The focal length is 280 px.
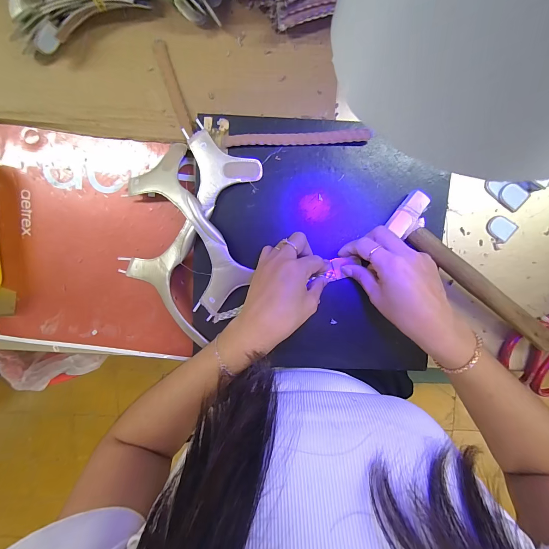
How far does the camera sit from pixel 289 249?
296 mm

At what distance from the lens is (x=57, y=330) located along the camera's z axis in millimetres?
399

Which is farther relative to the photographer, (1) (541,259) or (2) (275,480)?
(1) (541,259)

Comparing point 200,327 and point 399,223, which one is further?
point 200,327

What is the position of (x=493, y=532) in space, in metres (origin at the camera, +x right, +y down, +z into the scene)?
(0.129, 0.153, 0.166)

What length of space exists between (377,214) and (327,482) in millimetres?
275

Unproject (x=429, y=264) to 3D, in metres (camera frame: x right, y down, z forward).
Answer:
(0.155, -0.010, 0.280)

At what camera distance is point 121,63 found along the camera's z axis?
0.352 m

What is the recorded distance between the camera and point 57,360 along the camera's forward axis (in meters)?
0.824

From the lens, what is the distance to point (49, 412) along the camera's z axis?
129.7 centimetres

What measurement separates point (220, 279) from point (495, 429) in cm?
33.7

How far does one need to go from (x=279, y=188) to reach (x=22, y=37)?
1.131 ft

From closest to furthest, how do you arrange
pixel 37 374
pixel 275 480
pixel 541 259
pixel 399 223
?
pixel 275 480, pixel 399 223, pixel 541 259, pixel 37 374

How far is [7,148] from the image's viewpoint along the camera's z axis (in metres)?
0.370

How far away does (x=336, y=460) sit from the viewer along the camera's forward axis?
19.7 centimetres

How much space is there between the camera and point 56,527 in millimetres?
197

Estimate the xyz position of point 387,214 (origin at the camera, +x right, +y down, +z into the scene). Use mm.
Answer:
(136, -73, 339)

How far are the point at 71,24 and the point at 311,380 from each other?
1.642ft

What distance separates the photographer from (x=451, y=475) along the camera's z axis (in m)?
0.192

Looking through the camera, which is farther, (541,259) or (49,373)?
(49,373)

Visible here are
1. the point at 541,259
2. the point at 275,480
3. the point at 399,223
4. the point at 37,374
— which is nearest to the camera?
the point at 275,480

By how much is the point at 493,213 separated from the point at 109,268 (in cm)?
50.8

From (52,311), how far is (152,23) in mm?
398
